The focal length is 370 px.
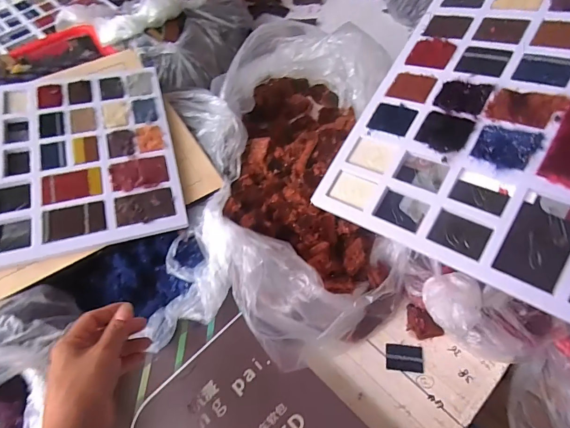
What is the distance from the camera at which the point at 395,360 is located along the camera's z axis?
0.547 meters

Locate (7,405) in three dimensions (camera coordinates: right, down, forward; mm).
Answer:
(-333, 229, 449)

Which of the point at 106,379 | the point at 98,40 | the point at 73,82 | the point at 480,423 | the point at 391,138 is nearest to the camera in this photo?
the point at 106,379

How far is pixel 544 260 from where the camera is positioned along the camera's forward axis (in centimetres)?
34.7

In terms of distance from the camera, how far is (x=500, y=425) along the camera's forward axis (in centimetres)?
77.6

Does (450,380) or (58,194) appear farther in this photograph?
(58,194)

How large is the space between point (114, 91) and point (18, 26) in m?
0.645

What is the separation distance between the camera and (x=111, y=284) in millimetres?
579

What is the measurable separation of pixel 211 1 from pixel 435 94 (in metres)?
0.793

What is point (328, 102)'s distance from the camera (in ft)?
2.800

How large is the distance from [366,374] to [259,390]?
0.159 meters

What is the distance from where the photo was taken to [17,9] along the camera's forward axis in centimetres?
110.5

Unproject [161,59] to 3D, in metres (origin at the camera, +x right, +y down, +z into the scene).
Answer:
(-0.279, -0.349, 0.842)

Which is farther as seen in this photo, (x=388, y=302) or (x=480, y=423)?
(x=480, y=423)

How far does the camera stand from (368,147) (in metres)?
0.459

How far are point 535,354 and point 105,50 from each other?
1.086 metres

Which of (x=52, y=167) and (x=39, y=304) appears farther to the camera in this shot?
(x=52, y=167)

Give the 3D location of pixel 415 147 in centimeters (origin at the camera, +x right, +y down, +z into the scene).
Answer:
(15.3, -7.7, 42.8)

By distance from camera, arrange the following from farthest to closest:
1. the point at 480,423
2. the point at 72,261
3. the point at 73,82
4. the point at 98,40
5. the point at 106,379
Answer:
the point at 98,40 → the point at 480,423 → the point at 73,82 → the point at 72,261 → the point at 106,379

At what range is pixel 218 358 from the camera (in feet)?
1.754

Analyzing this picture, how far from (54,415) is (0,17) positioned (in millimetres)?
1223

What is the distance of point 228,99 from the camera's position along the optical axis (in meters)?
0.726

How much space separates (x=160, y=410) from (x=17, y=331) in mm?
209
